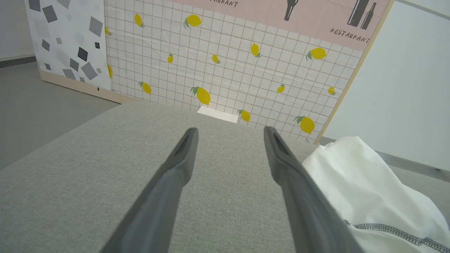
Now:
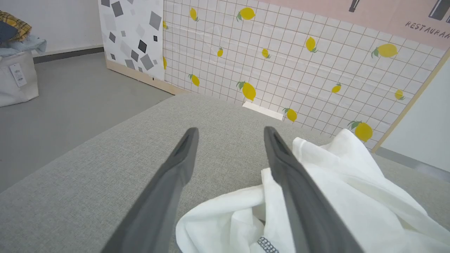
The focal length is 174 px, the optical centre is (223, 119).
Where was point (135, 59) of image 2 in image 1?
[75, 69]
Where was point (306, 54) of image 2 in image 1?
[251, 59]
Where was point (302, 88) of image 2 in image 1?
[252, 90]
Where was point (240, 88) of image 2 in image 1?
[194, 93]
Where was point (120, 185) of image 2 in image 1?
[50, 209]
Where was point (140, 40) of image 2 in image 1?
[80, 48]
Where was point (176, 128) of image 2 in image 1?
[118, 139]
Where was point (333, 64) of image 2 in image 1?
[276, 67]
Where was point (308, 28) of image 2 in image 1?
[251, 35]
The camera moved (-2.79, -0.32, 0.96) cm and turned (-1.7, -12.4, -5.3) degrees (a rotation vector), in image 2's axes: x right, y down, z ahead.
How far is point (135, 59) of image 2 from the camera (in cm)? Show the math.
Match in image 1: (75, 69)
Lens distortion: small
With the camera's turn undone = (75, 69) rotated by (1.7, 12.4, 5.3) degrees = (134, 60)
Shift in x = 134 - 135 = -1 px, too small to triangulate
Depth: about 118.2 cm
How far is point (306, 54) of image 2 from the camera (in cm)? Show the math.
Match in image 1: (251, 59)
Lens distortion: small
With the camera's turn undone = (251, 59) rotated by (1.7, 12.4, 5.3) degrees = (298, 54)
Shift in x = 298 - 306 = -8 px, too small to triangulate
Depth: about 77.1 cm
